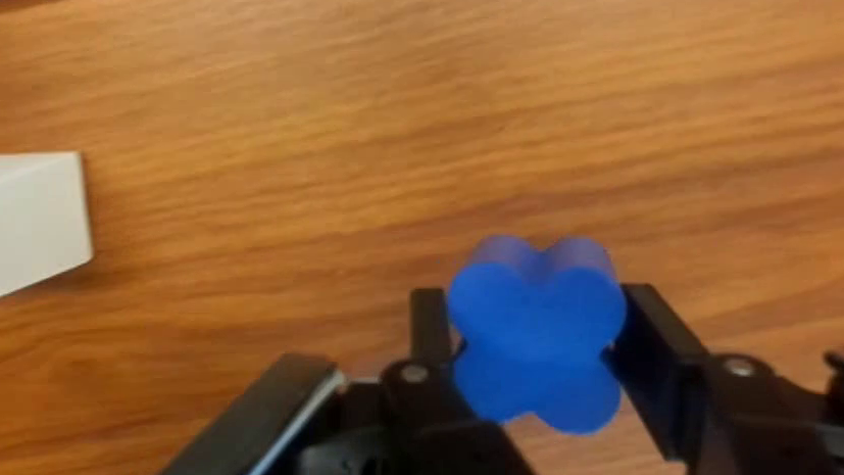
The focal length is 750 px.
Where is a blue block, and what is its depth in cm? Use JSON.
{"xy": [539, 327], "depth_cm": 16.6}
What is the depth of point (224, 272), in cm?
25.7
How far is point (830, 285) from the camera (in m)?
0.257
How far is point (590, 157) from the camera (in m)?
0.248
